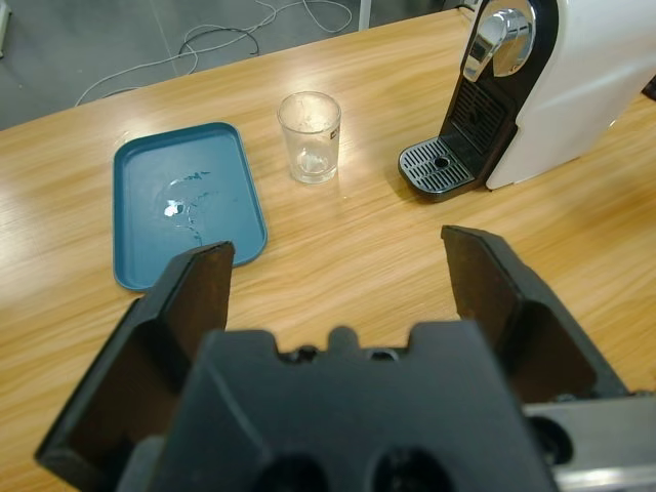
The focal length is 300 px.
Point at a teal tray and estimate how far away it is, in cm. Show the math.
Location: (185, 205)
Endpoints: (112, 222), (254, 184)
Apparent size = √((254 - 112)² + (222 - 184)²) = 147 px
Actual size ≈ 17.5 cm
Distance = focal length · actual size / apparent size = 300 · 17.5 / 147 = 35.7 cm
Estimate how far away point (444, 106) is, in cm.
47.6
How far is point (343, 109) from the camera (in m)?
0.47
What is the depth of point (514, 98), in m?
0.29
